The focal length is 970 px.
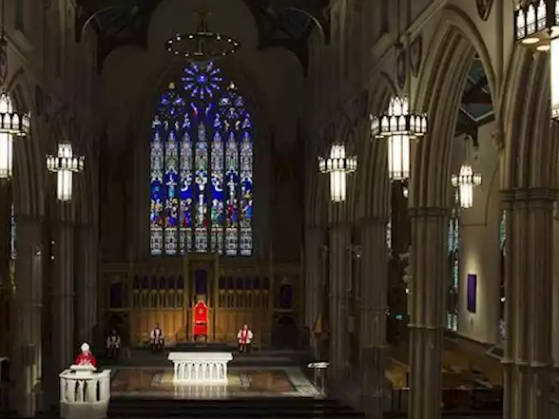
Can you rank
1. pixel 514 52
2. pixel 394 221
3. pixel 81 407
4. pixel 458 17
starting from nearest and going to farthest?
1. pixel 514 52
2. pixel 458 17
3. pixel 81 407
4. pixel 394 221

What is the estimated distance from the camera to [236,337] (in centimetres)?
3878

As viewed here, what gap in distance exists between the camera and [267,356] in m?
36.2

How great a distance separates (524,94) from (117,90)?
28127mm

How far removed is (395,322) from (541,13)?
26.8 m

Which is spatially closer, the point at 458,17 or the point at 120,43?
the point at 458,17

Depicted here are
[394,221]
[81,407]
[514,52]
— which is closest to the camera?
[514,52]

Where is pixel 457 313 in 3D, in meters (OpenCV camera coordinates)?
(6.07, 3.56, 33.78)

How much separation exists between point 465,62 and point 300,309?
71.0 feet

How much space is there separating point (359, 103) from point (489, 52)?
469 inches

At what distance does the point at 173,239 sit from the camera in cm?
4010

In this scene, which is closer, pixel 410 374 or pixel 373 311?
pixel 410 374

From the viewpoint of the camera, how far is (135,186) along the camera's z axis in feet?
130

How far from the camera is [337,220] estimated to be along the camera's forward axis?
1183 inches

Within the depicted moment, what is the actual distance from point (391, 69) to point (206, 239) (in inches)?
729

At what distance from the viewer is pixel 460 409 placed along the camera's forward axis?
2720 cm

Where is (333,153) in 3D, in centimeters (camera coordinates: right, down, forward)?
(133, -140, 2462)

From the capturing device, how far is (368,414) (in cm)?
2525

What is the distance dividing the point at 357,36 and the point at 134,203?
1463 cm

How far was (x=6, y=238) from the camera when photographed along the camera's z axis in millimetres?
32057

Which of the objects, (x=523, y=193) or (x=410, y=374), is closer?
(x=523, y=193)

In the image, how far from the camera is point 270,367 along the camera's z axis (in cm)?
3378

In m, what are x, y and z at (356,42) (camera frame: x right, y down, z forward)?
(2.21, -4.82, 28.39)
